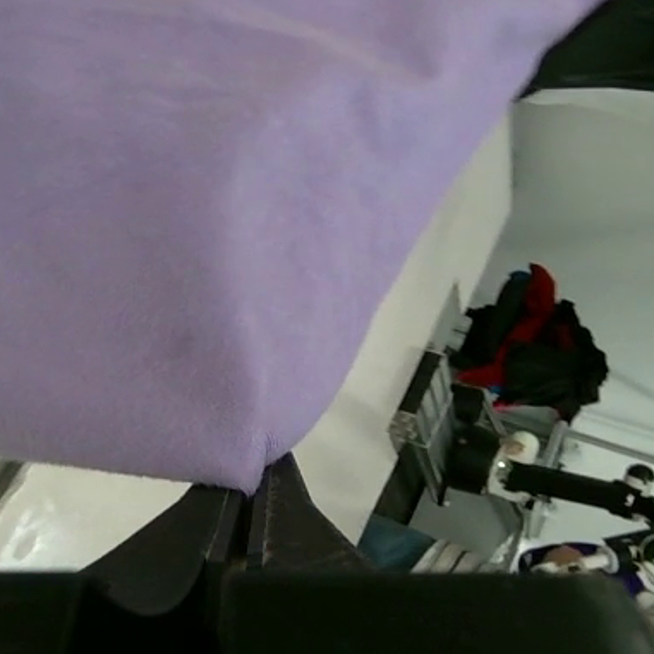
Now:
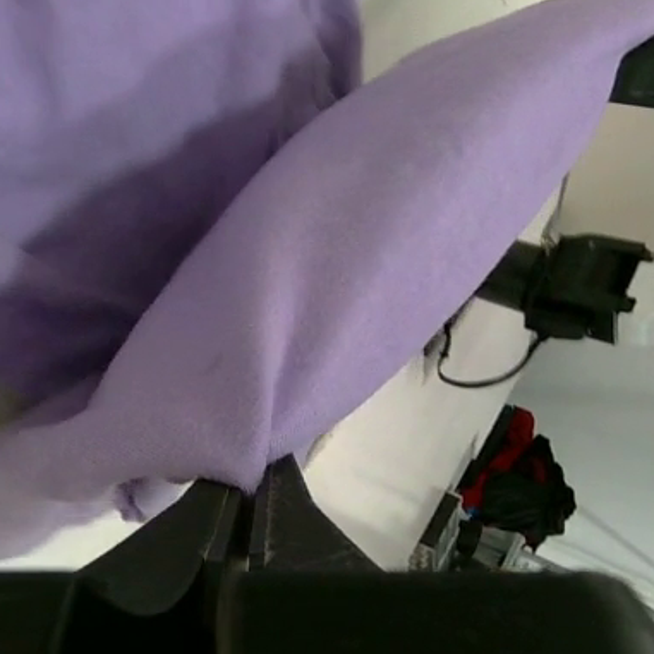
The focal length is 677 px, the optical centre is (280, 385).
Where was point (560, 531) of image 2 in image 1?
[594, 399]
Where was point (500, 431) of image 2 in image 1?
[514, 298]
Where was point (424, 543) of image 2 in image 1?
[405, 409]
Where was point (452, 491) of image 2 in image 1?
[434, 349]
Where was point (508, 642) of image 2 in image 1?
on the gripper
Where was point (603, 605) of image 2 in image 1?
on the gripper
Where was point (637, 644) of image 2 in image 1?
on the gripper
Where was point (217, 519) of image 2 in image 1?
on the gripper
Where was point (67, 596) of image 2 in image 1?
on the gripper
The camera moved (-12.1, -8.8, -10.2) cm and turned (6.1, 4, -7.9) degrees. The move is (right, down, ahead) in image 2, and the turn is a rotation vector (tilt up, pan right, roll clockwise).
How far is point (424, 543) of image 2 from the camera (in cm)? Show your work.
Match in image 1: (405, 409)
Lens distortion: small
With the camera's turn undone = (405, 409) rotated by (-6.1, -4, 7.9) degrees = (348, 495)
Disparity in x = 348 − 424 = -76 px
Pixels from centre = 348 − 280 = 68 px
Depth = (focal length × move right − pixels from centre × move ahead) / disparity = (677 × (-12.1) − 68 × (-10.2)) / (-76) = (-8191.7 − (-693.6)) / (-76) = -7498.1 / (-76) = 98.7 cm
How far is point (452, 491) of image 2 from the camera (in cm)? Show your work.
Match in image 1: (434, 349)
Lens distortion: small
With the camera's turn undone = (434, 349) rotated by (-6.1, -4, 7.9) degrees = (384, 439)
Disparity in x = 384 − 452 = -68 px
Pixels from centre = 384 − 280 = 104 px
Depth = (focal length × move right − pixels from centre × move ahead) / disparity = (677 × (-12.1) − 104 × (-10.2)) / (-68) = (-8191.7 − (-1060.8)) / (-68) = -7130.9 / (-68) = 104.9 cm
